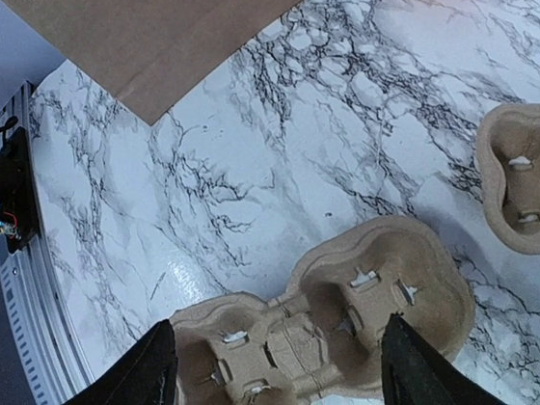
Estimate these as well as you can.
How far does the brown pulp cup carrier at [532, 147] sit to either side of the jaws? right: 7.7 inches
By how much should the gripper move forward to bring its tips level with the brown pulp cup carrier at [532, 147]? 4.9 inches
wrist view, fingers at the brown pulp cup carrier at [532, 147], up or down? up
